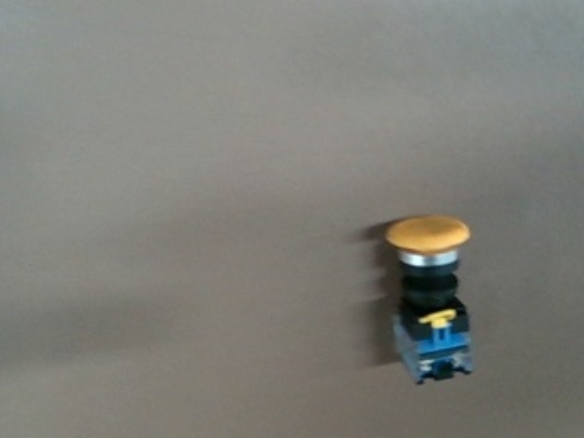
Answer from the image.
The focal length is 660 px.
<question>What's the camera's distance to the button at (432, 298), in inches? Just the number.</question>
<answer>12.2</answer>
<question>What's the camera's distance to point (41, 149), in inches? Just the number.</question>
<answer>11.7</answer>
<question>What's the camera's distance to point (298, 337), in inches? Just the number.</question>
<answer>13.4</answer>
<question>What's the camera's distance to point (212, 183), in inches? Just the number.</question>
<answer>12.3</answer>
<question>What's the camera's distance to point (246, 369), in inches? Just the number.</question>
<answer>13.4</answer>
